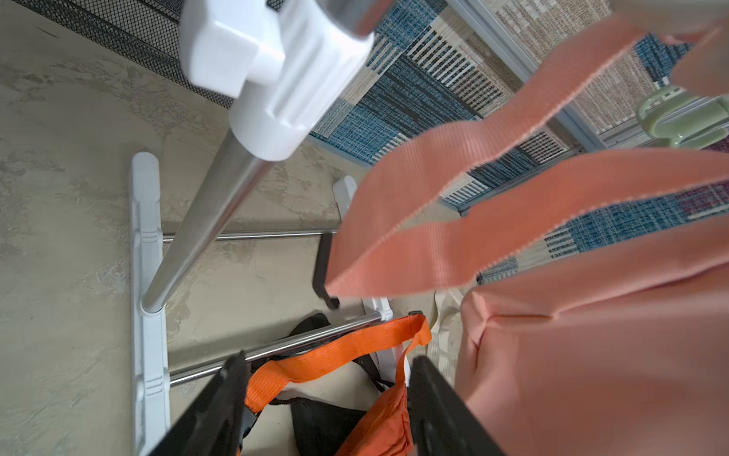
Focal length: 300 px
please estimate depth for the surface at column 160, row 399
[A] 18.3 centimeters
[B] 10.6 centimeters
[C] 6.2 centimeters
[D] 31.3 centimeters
D
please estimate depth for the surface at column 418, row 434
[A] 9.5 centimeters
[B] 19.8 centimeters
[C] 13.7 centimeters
A
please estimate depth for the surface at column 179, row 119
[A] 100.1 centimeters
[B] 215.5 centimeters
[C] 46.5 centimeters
C
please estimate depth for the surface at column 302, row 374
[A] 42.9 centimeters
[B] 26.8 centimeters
A
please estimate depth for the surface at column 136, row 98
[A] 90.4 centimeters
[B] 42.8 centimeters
B
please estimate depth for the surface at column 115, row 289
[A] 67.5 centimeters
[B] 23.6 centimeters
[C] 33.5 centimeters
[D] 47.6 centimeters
C
